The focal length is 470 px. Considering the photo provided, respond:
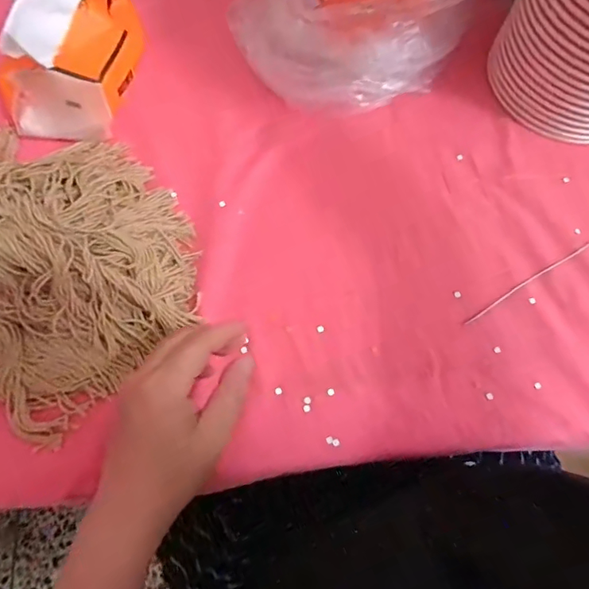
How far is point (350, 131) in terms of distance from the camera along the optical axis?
0.442 meters

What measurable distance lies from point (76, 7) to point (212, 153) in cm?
15.6

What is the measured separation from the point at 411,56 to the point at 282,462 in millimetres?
360

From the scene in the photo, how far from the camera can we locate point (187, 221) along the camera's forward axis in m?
0.407

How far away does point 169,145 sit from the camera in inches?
17.26

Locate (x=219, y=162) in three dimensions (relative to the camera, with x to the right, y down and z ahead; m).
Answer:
(-0.070, -0.124, 0.433)

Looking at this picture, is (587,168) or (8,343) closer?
(8,343)

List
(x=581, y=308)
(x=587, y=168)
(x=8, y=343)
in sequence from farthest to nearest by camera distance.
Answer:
1. (x=587, y=168)
2. (x=581, y=308)
3. (x=8, y=343)

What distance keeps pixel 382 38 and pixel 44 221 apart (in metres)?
0.311

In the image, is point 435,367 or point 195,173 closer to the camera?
point 435,367

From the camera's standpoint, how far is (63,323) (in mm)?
345

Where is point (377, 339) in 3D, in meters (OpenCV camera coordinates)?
(0.070, 0.037, 0.389)

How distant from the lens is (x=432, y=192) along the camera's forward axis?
0.430 m

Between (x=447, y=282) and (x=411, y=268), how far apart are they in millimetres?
33

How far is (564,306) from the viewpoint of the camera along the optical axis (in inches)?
15.45

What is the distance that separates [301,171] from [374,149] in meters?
0.073

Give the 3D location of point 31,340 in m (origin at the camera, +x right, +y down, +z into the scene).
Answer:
(-0.196, 0.034, 0.350)

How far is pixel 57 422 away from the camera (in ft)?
1.166

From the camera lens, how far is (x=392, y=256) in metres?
0.412

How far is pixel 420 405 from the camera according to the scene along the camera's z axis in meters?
0.374

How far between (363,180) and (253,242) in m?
0.119

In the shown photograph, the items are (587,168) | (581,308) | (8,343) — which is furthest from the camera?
(587,168)
